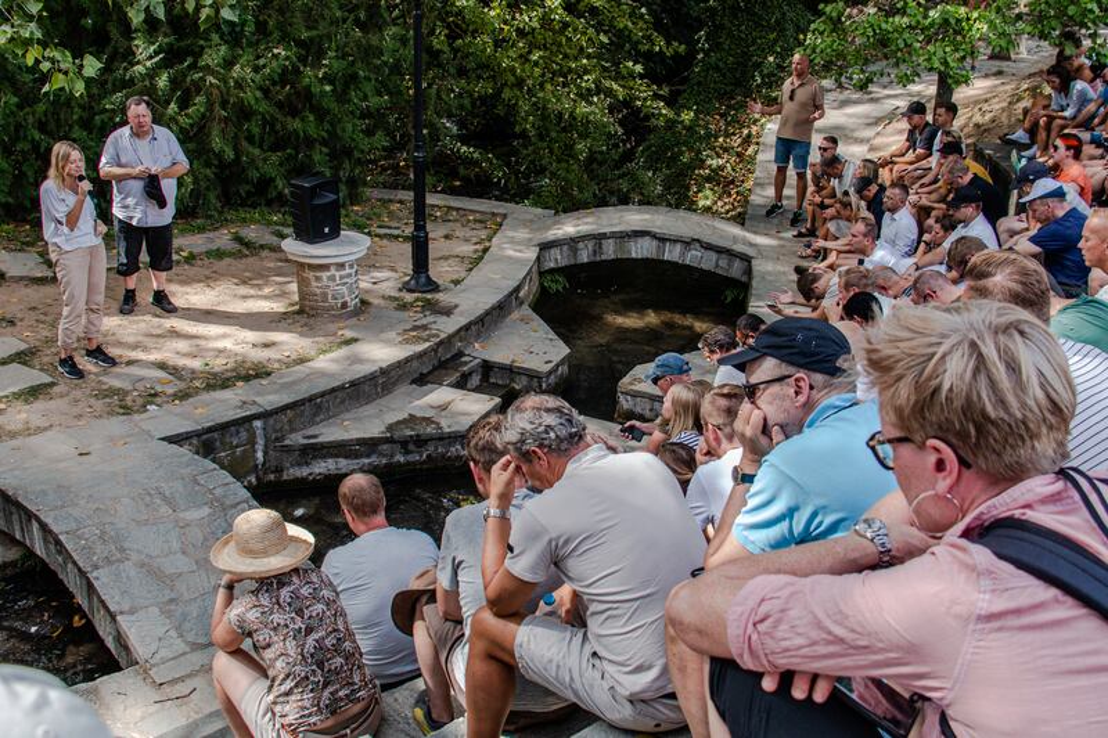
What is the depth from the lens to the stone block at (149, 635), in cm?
455.5
